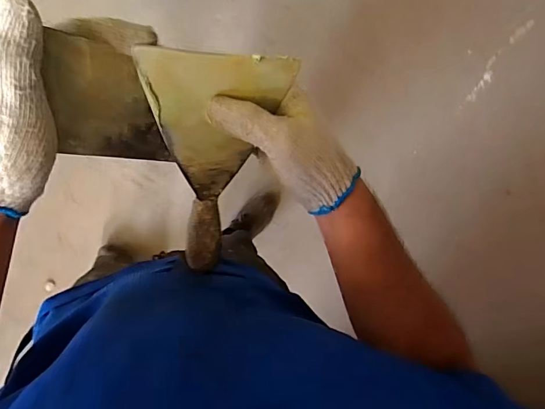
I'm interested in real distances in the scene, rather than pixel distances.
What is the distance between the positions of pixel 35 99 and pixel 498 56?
5.446 ft

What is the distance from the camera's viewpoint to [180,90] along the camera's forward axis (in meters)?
0.285

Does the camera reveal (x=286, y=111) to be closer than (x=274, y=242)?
Yes

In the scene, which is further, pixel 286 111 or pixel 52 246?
pixel 52 246

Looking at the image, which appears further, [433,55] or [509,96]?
[509,96]

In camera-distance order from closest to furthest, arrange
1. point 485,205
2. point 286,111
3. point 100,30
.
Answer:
point 100,30
point 286,111
point 485,205

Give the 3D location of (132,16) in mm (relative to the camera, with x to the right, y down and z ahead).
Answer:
(-420, -565, 1248)

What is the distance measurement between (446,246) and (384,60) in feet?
2.238

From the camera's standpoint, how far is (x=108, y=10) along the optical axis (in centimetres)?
124.7

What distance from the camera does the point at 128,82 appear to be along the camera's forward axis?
0.280 m

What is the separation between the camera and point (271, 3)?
4.465ft

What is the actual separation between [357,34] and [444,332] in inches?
48.93

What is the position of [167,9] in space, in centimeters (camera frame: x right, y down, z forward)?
(-32.5, -60.2, 128.0)

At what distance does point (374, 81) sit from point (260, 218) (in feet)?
1.982

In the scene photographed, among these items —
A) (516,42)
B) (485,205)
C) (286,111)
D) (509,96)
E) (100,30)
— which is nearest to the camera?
(100,30)

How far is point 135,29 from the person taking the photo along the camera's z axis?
0.258m

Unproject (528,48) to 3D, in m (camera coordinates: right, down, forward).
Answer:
(0.968, -0.590, 1.571)

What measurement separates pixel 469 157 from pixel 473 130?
88 millimetres

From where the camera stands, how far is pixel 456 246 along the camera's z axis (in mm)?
1450

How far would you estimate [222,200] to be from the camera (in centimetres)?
142.0

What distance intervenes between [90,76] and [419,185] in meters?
1.326

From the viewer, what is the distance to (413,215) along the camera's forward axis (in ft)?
4.891

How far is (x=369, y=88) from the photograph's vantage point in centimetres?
141.4
